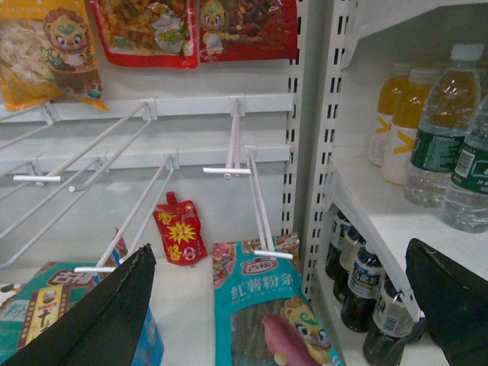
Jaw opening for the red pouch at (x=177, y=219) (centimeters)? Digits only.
9.0
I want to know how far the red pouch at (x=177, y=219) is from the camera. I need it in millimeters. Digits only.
657
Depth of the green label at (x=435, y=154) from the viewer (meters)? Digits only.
0.417
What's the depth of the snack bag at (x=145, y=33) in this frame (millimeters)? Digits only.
450
